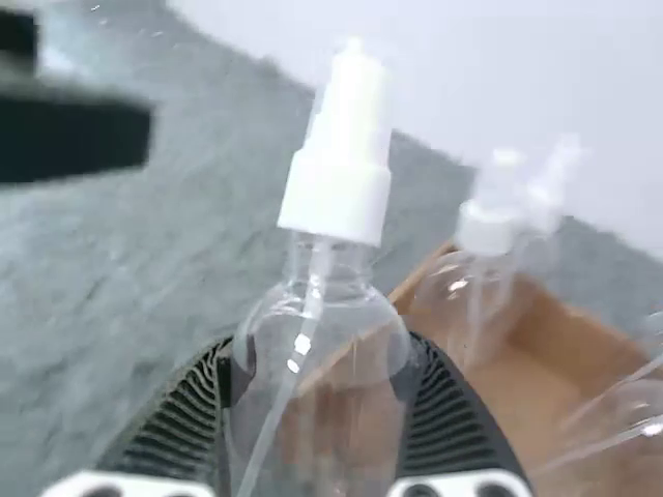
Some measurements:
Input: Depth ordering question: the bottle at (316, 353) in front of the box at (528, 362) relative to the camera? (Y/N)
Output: Y.
